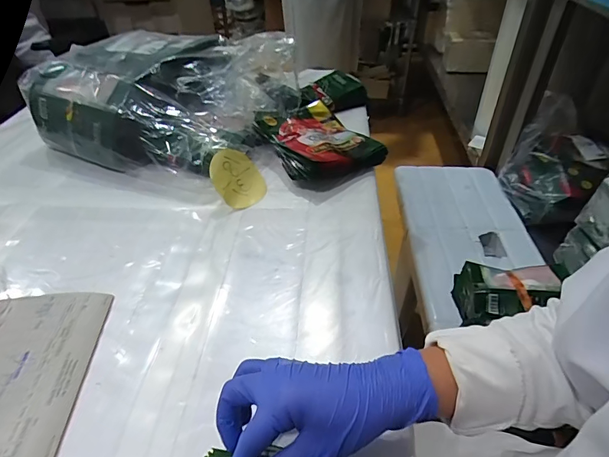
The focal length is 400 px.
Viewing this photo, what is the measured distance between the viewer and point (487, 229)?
0.939 metres

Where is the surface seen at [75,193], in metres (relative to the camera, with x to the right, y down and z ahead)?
(-0.365, -0.056, 0.632)

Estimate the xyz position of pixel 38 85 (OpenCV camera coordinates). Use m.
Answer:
(-0.462, -0.248, 0.689)

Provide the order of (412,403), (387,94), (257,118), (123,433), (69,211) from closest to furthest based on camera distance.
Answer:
1. (412,403)
2. (123,433)
3. (69,211)
4. (257,118)
5. (387,94)

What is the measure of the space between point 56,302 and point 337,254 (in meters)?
0.334

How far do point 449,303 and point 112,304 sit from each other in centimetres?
58.2

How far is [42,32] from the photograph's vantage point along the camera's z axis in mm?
1743

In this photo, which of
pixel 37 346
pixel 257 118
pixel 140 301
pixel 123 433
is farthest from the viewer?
pixel 257 118

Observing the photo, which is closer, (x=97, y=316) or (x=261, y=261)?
(x=97, y=316)

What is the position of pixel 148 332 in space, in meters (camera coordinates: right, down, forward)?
(-0.168, 0.112, 0.428)

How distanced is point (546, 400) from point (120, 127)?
66.7 cm

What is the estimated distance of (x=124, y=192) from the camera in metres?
0.638

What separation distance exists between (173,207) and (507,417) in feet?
1.644

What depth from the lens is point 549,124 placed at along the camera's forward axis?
3.264 ft

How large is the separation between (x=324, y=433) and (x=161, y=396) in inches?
7.06

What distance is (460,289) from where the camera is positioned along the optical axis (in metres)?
0.754

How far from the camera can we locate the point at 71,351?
403 millimetres

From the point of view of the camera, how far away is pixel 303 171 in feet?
1.983

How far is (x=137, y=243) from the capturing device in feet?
1.781

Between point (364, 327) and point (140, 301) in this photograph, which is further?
point (140, 301)

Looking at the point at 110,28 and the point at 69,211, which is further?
the point at 110,28

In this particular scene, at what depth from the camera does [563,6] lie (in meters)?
0.858

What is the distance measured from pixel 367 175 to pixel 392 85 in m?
2.151
